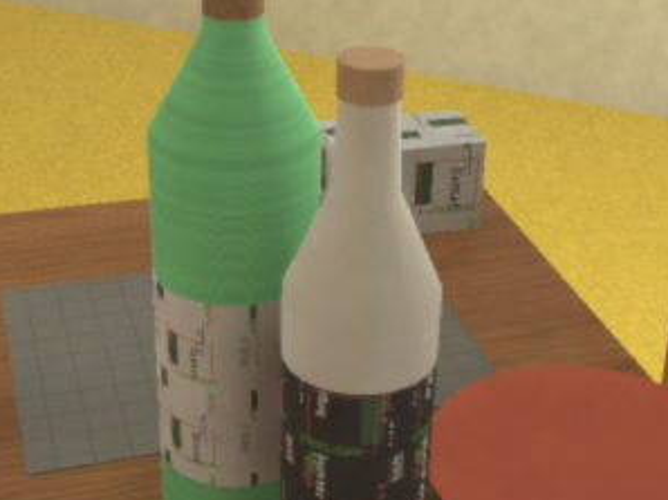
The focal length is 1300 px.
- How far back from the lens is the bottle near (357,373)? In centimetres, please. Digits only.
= 59.9
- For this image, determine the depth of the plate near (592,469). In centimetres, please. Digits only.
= 79.3
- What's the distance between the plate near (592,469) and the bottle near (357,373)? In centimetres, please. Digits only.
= 25.6
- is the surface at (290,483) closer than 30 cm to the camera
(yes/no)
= No.
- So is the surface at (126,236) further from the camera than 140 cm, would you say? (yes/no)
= No.
